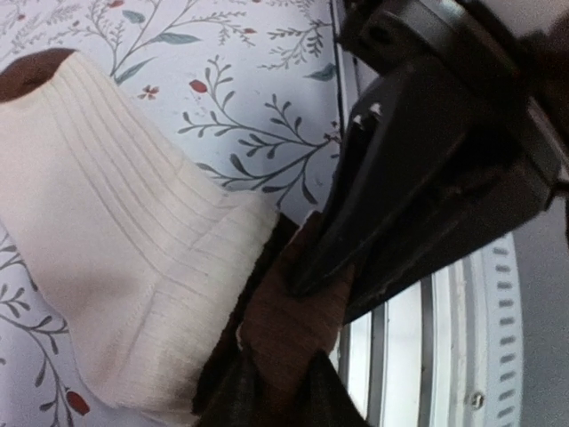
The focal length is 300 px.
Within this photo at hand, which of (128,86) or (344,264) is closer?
(344,264)

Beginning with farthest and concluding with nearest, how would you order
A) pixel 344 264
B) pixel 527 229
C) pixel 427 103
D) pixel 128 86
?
pixel 527 229, pixel 128 86, pixel 344 264, pixel 427 103

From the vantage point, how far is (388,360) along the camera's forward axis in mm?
115

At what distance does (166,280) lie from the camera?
0.330ft

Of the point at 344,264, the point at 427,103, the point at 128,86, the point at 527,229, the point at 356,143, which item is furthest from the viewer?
the point at 527,229

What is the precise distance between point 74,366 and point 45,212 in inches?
2.43

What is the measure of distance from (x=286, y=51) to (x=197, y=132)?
8.2 cm

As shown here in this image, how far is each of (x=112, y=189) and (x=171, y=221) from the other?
0.094 feet

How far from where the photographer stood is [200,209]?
0.381 feet

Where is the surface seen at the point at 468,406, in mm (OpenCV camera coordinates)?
(94, 99, 110)

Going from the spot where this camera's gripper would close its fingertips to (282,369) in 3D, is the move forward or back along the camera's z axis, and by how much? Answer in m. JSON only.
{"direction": "back", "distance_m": 0.017}

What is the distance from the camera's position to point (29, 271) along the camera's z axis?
0.090 m

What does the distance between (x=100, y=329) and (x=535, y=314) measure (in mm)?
243

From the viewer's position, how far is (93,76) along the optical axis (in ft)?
0.406

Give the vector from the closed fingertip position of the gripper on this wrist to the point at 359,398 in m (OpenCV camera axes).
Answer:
(0.032, 0.027, 0.013)

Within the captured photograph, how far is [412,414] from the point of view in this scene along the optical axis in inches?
4.23

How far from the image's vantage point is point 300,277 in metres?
0.089

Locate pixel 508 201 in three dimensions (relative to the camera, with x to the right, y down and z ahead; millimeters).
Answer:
(60, -2, 65)

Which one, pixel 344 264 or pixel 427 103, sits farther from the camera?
pixel 344 264

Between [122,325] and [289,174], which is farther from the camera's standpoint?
[289,174]

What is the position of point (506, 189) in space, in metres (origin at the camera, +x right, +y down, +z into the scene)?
(0.058, -0.005, 0.064)

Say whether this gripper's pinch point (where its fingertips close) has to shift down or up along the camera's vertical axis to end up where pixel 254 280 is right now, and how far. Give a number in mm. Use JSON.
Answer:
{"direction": "up", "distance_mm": 27}

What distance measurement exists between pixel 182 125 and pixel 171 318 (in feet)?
0.280

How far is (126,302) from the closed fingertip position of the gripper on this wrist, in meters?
0.059

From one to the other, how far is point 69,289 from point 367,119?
12.9cm

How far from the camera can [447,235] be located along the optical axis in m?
0.073

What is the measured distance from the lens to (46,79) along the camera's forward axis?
115mm
